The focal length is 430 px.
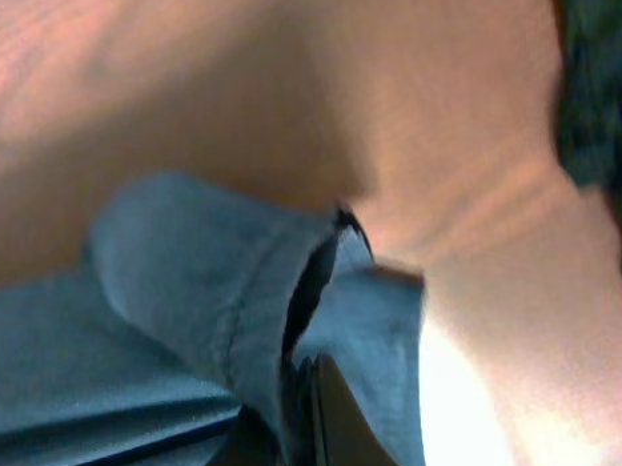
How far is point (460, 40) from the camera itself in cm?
29.1

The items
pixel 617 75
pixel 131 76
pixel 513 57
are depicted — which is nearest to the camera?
pixel 617 75

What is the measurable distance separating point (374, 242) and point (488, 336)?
0.11 m

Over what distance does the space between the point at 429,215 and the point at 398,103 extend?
8.1 centimetres

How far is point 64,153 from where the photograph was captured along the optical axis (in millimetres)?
336

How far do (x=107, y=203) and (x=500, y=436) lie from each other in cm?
35.1

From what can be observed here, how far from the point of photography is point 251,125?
1.035 feet

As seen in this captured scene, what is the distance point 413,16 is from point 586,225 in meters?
0.18

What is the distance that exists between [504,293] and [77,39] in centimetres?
36.8

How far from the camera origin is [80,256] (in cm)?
34.7

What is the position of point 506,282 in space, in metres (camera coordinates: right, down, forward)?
(0.139, 0.036, 0.310)

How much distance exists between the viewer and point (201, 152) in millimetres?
323

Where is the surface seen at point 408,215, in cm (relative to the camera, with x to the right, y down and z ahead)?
(7.0, -1.3, 31.2)

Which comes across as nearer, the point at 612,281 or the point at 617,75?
the point at 617,75

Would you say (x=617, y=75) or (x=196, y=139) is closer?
(x=617, y=75)

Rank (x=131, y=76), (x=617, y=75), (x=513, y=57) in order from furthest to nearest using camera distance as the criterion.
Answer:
(x=131, y=76) > (x=513, y=57) > (x=617, y=75)

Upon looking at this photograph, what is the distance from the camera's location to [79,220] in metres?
0.34

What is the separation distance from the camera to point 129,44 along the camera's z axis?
1.040 feet

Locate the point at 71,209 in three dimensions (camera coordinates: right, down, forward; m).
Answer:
(-0.194, -0.019, 0.342)

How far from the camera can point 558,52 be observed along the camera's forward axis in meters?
0.28

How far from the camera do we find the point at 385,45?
0.974ft

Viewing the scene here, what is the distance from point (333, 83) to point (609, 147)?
0.18 meters
